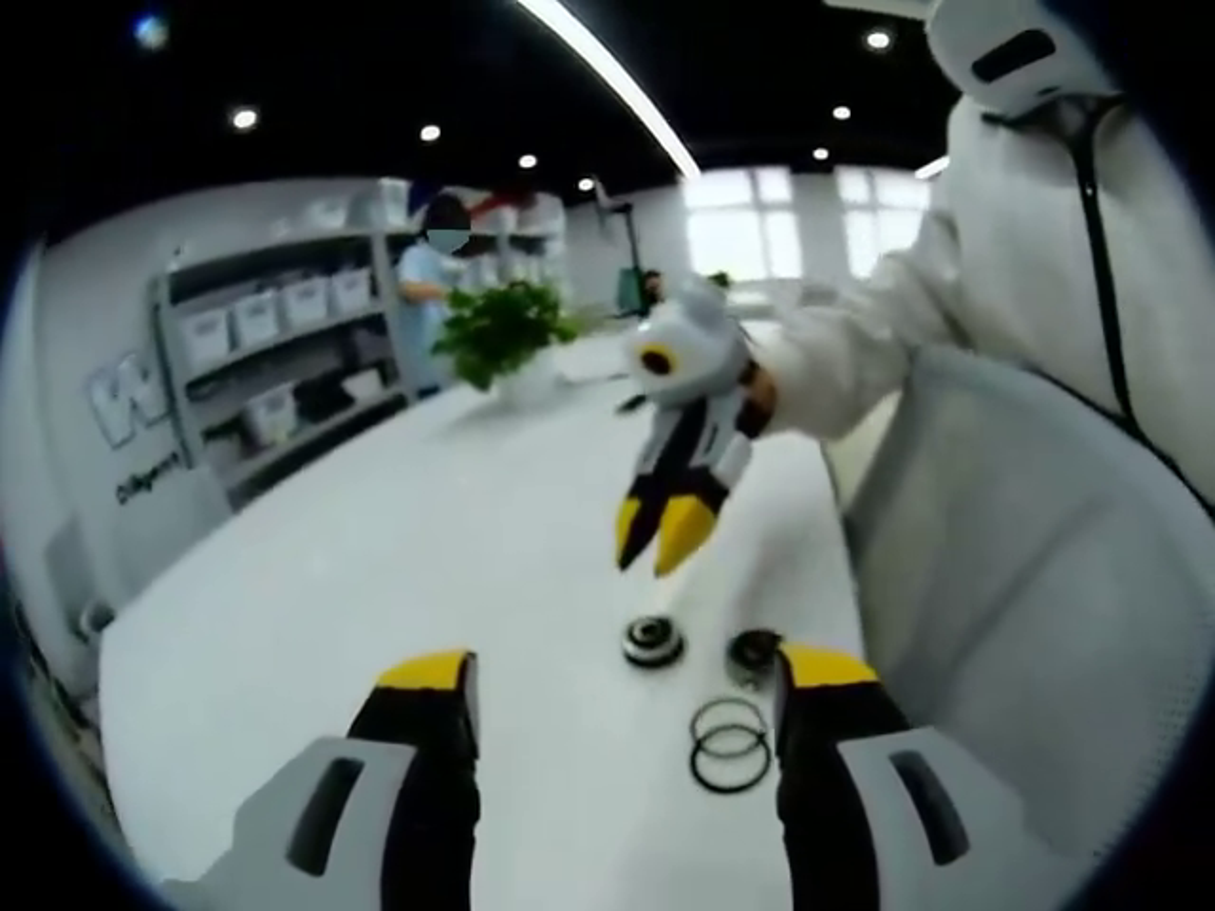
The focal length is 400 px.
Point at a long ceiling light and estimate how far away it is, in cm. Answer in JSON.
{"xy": [655, 124], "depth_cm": 262.7}
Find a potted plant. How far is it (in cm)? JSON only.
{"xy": [496, 331], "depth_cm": 80.2}
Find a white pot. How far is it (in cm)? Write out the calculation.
Position in the image: (528, 388)
Edges: (504, 401), (555, 367)
Size in pixels = √((555 − 504)² + (401 − 367)²) = 61 px
True size ≈ 14.1 cm
Depth = focal length × true size / size in pixels = 400 × 14.1 / 61 = 92.5 cm
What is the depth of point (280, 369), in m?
1.853
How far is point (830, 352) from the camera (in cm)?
28.8
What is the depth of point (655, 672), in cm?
24.2
